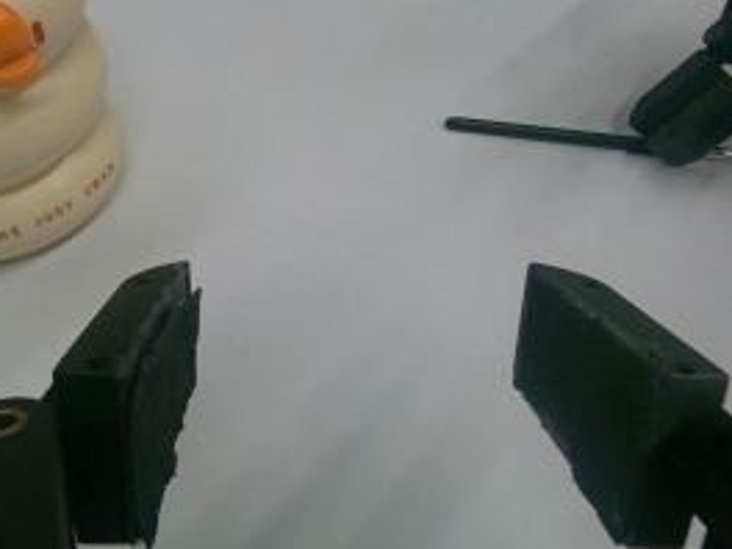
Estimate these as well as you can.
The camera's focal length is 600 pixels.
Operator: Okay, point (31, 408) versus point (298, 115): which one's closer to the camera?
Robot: point (31, 408)
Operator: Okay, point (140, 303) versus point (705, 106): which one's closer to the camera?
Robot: point (140, 303)
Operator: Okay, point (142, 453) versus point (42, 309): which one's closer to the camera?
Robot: point (142, 453)
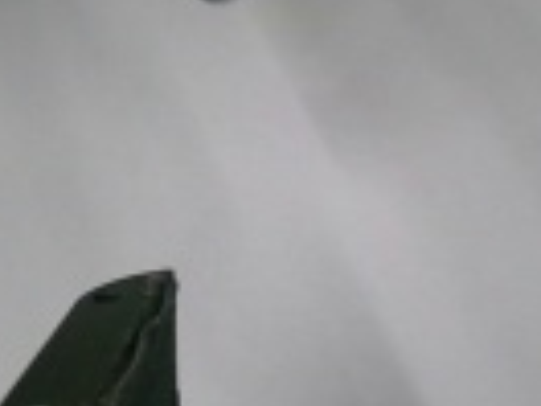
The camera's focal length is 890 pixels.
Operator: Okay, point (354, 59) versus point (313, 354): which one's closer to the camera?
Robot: point (313, 354)
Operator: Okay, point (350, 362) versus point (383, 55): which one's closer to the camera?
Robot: point (350, 362)
